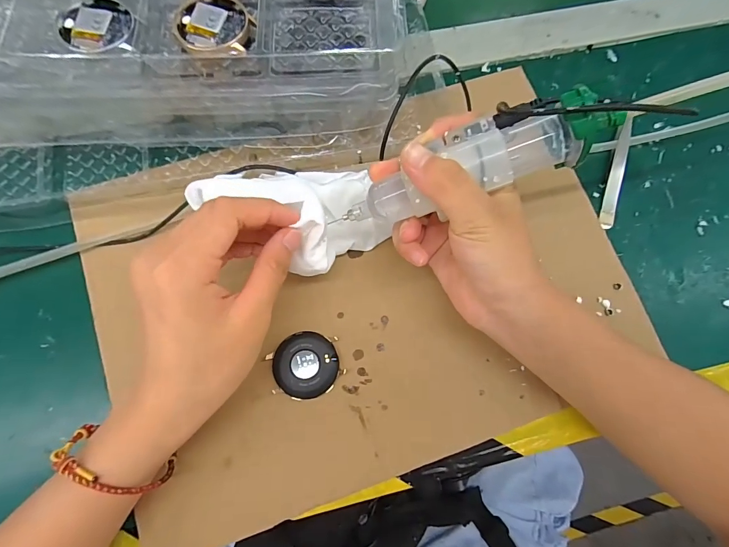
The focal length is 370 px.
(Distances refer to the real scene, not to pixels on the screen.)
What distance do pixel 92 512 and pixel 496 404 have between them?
243 millimetres

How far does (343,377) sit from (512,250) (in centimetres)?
13.6

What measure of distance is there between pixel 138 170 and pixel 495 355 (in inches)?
11.63

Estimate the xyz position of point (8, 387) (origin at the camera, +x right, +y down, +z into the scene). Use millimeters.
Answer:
(-237, 77, 250)

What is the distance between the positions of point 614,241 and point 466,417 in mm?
181

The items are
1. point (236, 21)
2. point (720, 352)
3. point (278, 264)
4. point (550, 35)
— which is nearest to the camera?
point (278, 264)

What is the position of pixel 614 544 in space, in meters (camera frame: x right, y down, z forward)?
(0.638, 0.691, 0.911)

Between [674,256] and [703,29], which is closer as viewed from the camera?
[674,256]

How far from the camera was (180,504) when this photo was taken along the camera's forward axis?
0.742ft

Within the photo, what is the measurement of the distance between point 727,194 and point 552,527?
386 millimetres

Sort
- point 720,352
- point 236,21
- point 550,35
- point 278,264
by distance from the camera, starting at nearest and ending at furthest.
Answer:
point 278,264
point 236,21
point 720,352
point 550,35

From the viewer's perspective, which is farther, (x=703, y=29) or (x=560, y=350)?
(x=703, y=29)

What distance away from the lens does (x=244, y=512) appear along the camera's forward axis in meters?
0.229

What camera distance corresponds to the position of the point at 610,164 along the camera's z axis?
0.986ft

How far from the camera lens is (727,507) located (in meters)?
0.204

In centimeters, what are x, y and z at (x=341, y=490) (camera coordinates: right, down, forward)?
(-1.4, 14.0, 23.4)

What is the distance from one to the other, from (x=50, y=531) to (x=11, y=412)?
0.109 metres

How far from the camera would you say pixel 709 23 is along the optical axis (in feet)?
1.113

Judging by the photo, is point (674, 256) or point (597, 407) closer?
point (597, 407)

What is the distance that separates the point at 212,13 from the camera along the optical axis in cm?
23.8

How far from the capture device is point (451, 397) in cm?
25.0

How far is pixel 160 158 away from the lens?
28.8 cm

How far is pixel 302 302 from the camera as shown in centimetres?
26.1
